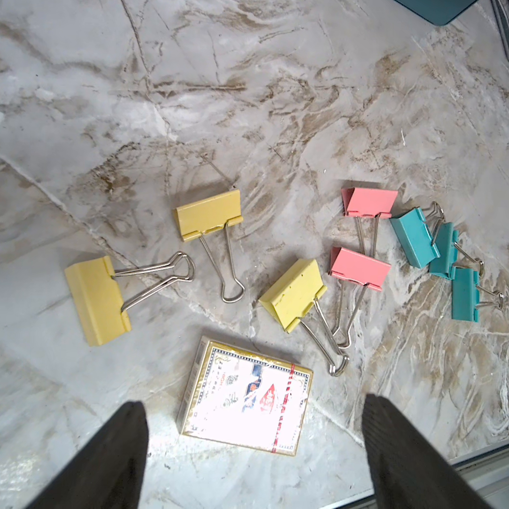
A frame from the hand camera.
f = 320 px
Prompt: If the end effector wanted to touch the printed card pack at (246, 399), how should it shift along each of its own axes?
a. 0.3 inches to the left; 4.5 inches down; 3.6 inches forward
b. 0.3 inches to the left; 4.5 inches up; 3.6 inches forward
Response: a. 0.3 inches to the left; 4.5 inches down; 3.6 inches forward

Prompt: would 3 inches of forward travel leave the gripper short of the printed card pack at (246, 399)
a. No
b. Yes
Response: b. Yes

